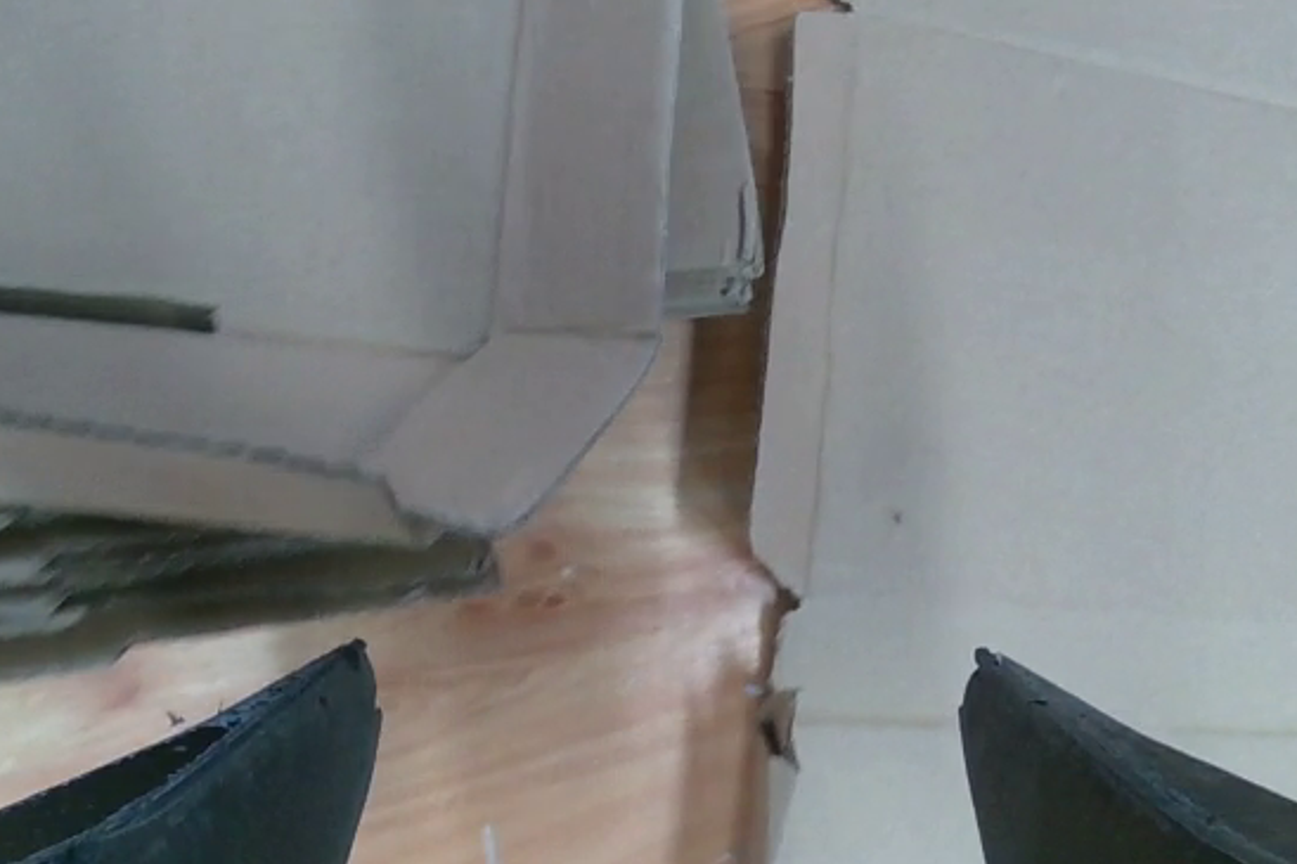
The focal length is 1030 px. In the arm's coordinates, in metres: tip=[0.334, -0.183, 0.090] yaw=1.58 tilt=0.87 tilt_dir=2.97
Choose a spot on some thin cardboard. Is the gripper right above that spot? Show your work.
Thin cardboard: pixel (1186, 304)
Spot straight below the gripper: (594, 615)
Error right in the image ≈ 0.147 m
Error up in the image ≈ 0.077 m
Image right, in the arm's axes = (cos(yaw), sin(yaw)) = (cos(1.58), sin(1.58)) = (-0.009, 1.000)
Image up, in the arm's axes = (-sin(yaw), cos(yaw)) = (-1.000, -0.009)
Move = error right · image right + error up · image up = 0.147 · (-0.009, 1.000) + 0.077 · (-1.000, -0.009) = (-0.078, 0.146) m
New position = tip + move = (0.334, -0.183) + (-0.078, 0.146) = (0.256, -0.037) m
Distance to move = √((-0.078)² + 0.146²) = 0.166 m
Lined up (within 0.02 m)? 0.166 ≥ 0.02, so no
